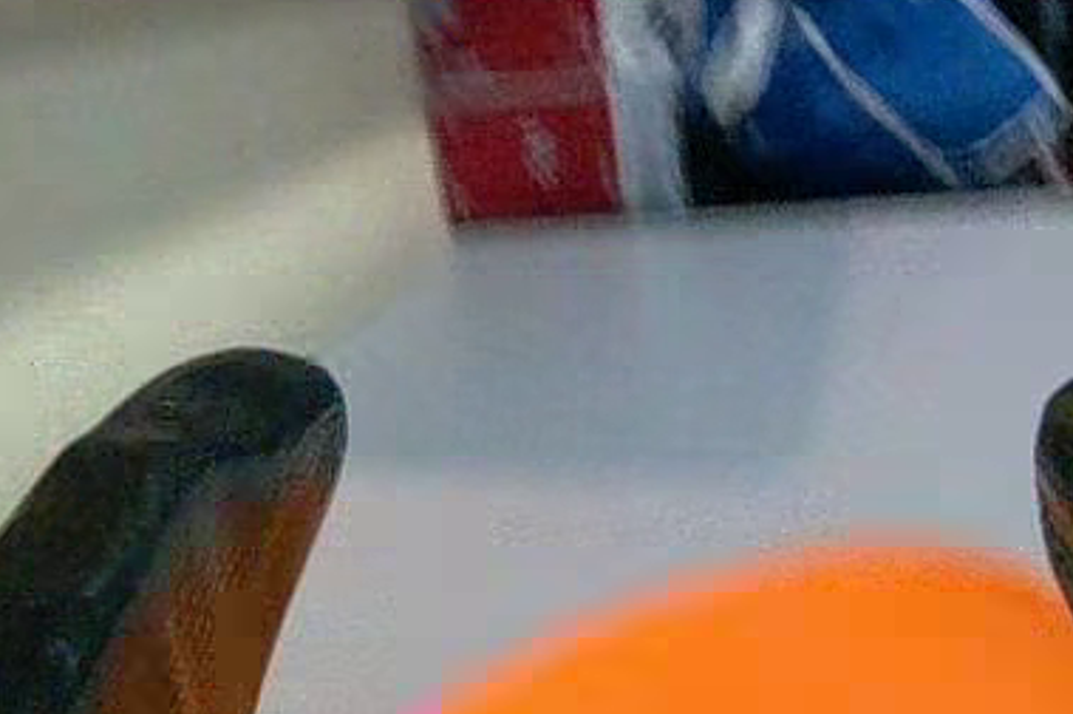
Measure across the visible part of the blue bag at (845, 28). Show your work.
Physical span: about 22.3 cm
Edge pixels: (705, 37), (1002, 19)
Apparent span = sqrt((1002 - 705)^2 + (37 - 19)^2) = 298 px
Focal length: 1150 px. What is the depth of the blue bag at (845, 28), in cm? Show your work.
Distance from the camera = focal length * physical span / apparent span = 1150 * 22.3 / 298 = 86.1 cm
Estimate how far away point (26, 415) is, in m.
0.491
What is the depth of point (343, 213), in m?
0.770
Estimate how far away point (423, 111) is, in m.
0.863
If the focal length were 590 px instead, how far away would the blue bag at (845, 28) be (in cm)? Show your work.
Distance from the camera = focal length * physical span / apparent span = 590 * 22.3 / 298 = 44.2 cm
